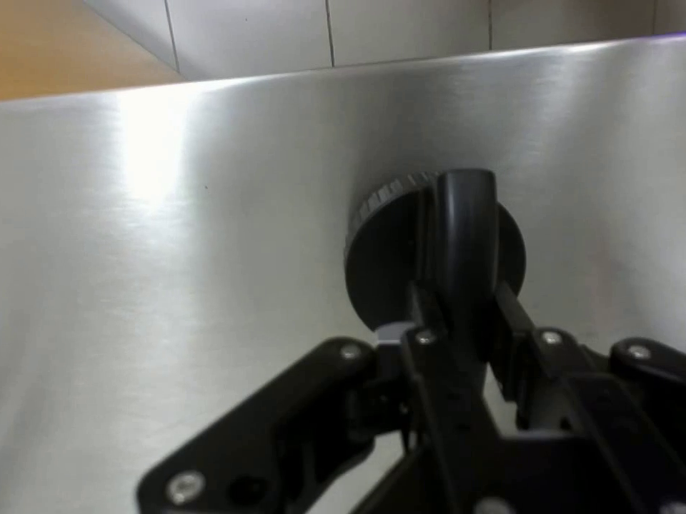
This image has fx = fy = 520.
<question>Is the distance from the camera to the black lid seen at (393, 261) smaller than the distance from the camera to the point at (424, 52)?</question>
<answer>yes</answer>
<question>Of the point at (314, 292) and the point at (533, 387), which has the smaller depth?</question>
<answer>the point at (533, 387)</answer>
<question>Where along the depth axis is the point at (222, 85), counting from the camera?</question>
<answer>21.1 cm</answer>
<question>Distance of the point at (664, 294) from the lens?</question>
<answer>22.3 cm</answer>
